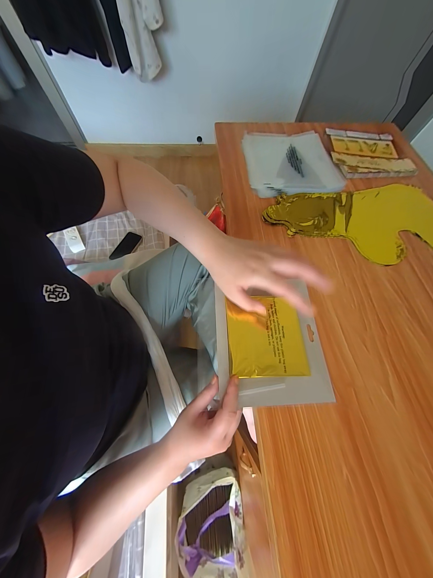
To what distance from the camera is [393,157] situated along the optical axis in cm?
47.5

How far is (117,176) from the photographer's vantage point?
1.080ft

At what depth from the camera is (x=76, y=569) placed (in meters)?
0.249

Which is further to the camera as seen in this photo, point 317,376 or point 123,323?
point 123,323

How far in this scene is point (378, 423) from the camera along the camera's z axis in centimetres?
25.1

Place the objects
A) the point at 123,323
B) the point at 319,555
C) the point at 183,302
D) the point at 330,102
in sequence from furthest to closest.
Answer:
1. the point at 330,102
2. the point at 183,302
3. the point at 123,323
4. the point at 319,555

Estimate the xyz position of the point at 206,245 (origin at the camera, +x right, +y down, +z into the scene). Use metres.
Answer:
(-0.014, -0.064, 0.275)

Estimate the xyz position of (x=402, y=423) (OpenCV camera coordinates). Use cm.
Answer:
(25.3, 18.3, 25.2)

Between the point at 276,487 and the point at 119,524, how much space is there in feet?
0.760

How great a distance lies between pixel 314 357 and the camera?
0.284 metres

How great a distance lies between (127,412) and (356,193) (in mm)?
692

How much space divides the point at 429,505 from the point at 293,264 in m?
0.329

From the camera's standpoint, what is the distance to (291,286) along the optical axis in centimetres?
22.8

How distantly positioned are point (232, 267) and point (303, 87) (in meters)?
1.814

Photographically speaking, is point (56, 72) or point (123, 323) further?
point (56, 72)

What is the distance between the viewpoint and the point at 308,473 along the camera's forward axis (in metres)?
0.231

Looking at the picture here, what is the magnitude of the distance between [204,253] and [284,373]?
0.683 feet

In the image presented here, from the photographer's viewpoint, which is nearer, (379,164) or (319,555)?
(319,555)

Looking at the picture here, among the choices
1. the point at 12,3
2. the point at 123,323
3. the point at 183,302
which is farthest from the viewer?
the point at 12,3

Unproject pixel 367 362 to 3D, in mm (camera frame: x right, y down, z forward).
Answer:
(232, 113, 285)

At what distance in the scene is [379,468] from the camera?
23.4 centimetres

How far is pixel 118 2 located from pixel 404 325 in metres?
1.612

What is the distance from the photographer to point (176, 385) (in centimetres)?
42.2
